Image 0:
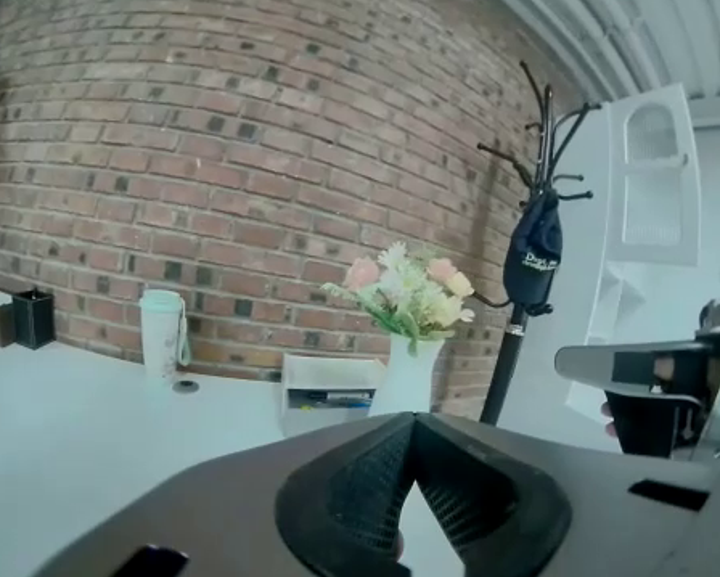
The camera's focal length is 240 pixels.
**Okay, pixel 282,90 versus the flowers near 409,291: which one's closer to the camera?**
The flowers near 409,291

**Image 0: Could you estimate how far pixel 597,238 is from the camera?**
56.5cm

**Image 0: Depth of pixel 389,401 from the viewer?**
32.8cm

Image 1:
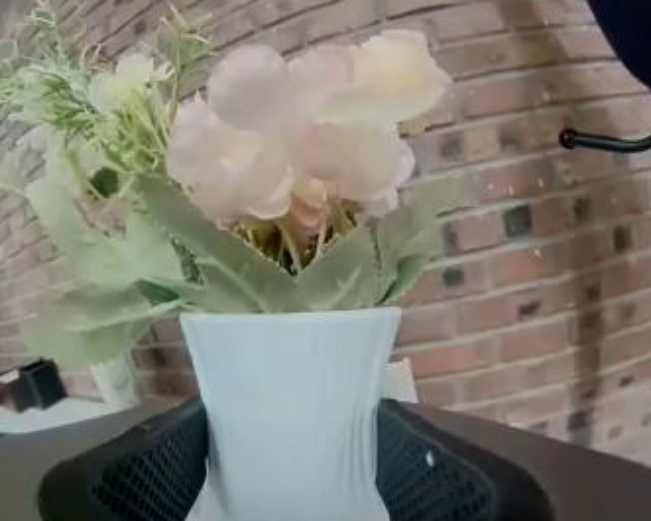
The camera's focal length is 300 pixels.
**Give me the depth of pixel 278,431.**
7.9cm

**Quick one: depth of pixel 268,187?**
7.7cm

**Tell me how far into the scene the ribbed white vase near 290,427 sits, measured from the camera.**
7.9cm

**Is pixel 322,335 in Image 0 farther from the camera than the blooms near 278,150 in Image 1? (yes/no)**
Yes

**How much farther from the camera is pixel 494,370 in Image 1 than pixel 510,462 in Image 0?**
36.5cm

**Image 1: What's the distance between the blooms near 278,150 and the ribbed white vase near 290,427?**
7.9cm

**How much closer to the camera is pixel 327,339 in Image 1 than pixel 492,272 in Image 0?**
70.7cm

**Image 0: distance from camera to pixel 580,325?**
58.3cm

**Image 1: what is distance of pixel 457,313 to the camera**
41.6cm

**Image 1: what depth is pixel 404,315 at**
42.9cm

